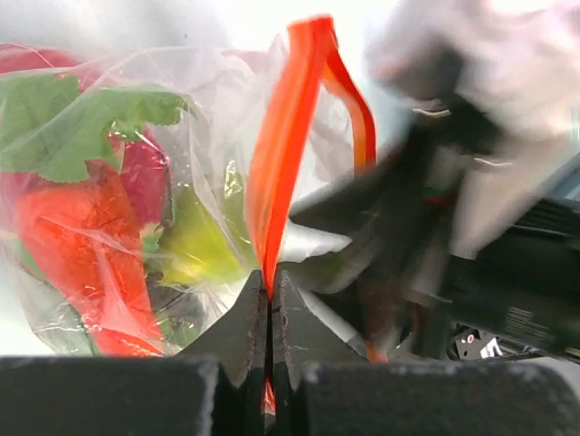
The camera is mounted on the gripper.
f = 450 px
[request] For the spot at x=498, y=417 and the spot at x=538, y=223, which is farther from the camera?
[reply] The spot at x=538, y=223
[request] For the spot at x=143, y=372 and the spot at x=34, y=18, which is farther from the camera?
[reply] The spot at x=34, y=18
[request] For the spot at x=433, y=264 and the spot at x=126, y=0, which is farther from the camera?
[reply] The spot at x=126, y=0
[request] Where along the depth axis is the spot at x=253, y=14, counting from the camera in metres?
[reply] ~0.315 m
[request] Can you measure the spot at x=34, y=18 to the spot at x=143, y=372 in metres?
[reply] ~0.275 m
